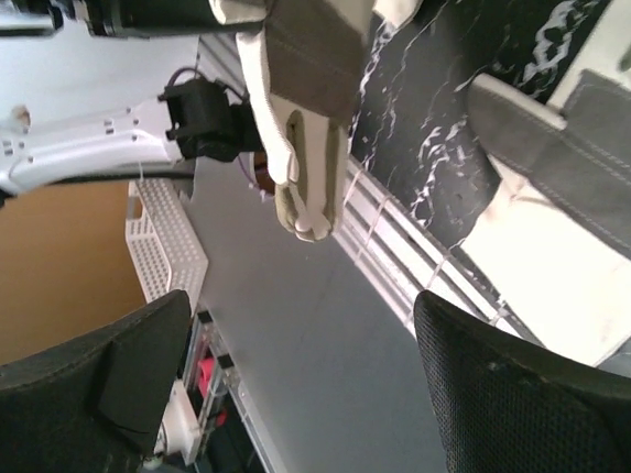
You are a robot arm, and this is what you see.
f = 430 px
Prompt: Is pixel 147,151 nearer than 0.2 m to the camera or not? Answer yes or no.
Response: no

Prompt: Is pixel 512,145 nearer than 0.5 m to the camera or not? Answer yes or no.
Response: yes

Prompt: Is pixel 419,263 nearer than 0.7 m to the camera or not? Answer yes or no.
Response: yes

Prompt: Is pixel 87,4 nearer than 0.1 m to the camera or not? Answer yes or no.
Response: no

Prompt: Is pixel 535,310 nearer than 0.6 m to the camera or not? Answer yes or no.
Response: yes

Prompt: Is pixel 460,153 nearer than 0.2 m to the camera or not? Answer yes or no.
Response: no

